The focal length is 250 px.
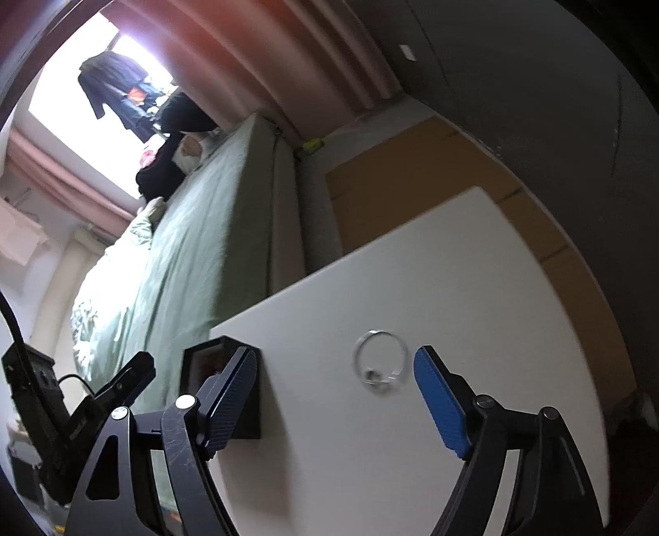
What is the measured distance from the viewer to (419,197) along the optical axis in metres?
0.82

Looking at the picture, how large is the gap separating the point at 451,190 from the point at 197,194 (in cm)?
98.9

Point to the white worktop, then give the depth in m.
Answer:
(474,288), 0.188 m

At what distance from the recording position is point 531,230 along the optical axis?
0.54 meters

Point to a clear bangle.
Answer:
[380, 362]

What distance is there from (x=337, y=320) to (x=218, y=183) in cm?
78.4

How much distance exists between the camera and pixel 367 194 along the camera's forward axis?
977 millimetres

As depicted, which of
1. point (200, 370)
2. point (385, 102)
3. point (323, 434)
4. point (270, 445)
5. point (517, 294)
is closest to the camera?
point (517, 294)

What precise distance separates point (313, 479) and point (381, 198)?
917 mm

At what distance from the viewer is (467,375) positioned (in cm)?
16.3

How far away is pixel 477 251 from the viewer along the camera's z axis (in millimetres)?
198

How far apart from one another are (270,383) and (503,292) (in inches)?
9.87

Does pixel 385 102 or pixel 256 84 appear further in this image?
pixel 385 102

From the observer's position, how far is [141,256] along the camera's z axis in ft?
3.58

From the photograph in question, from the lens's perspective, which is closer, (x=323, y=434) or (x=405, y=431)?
(x=405, y=431)

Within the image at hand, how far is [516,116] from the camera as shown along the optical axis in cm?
42.6

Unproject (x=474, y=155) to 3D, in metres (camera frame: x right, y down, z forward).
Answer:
(0.527, -0.478, 0.755)

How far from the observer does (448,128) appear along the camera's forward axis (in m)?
0.89

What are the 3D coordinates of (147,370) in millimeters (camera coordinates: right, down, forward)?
(-135, 63, 140)
